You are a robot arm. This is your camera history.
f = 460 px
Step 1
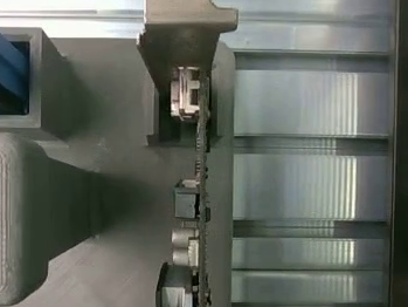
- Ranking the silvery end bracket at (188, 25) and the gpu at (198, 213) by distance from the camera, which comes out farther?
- The gpu.
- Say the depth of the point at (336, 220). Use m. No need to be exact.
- Approx. 0.22 m.
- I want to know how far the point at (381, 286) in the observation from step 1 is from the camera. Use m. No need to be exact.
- Approx. 0.22 m.
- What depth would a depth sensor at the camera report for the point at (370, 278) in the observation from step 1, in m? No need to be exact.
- Approx. 0.22 m.
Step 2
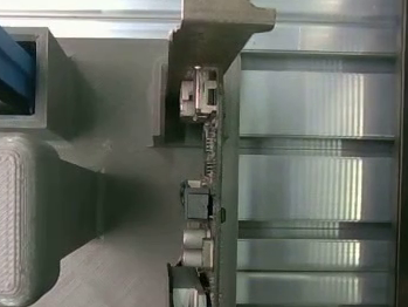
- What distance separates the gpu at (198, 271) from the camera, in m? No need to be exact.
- Approx. 0.14 m.
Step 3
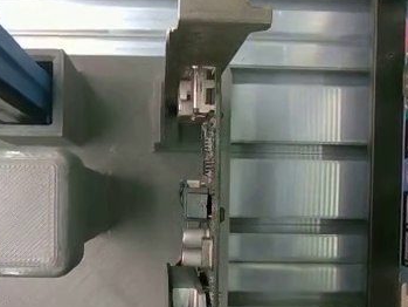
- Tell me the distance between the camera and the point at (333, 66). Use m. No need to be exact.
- Approx. 0.26 m.
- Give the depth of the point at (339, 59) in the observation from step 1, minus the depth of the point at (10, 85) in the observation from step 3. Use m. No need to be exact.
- 0.07 m.
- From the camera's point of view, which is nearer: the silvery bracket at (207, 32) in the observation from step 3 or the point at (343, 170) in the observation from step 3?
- The silvery bracket at (207, 32) in the observation from step 3.
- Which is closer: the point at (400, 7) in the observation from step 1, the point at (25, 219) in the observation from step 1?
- The point at (25, 219) in the observation from step 1.
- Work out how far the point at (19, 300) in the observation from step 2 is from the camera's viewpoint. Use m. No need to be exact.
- Approx. 0.07 m.
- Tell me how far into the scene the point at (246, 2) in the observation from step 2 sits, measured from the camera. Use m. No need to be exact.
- Approx. 0.10 m.
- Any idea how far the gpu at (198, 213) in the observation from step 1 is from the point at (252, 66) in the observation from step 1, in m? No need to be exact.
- Approx. 0.11 m.
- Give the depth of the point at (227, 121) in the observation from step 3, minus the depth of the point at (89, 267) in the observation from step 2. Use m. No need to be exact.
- 0.04 m.
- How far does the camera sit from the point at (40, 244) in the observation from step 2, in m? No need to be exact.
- Approx. 0.07 m.
